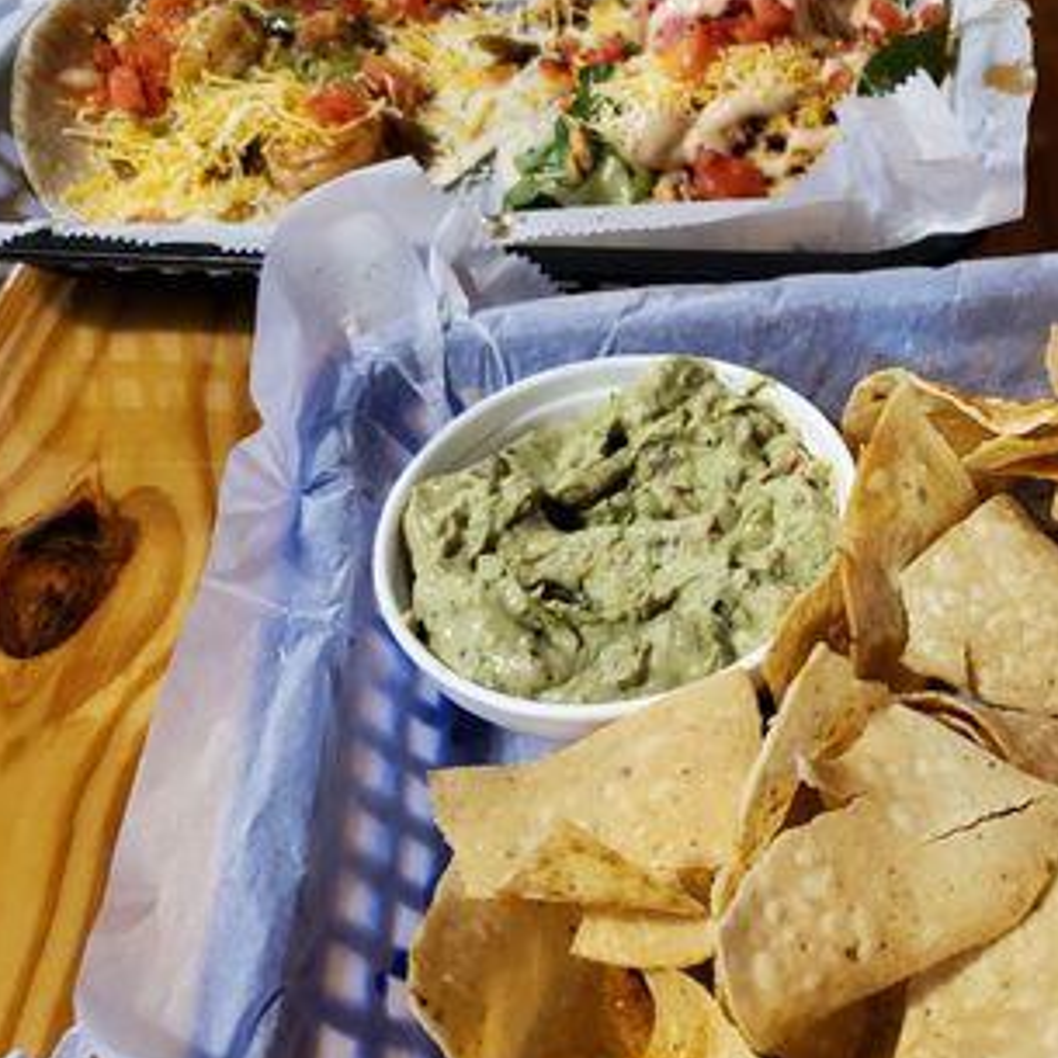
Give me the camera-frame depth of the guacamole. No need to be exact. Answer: Estimated at 459 mm.
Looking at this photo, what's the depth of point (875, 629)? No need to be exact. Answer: Around 437 mm.
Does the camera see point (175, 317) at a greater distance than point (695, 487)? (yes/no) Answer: Yes.
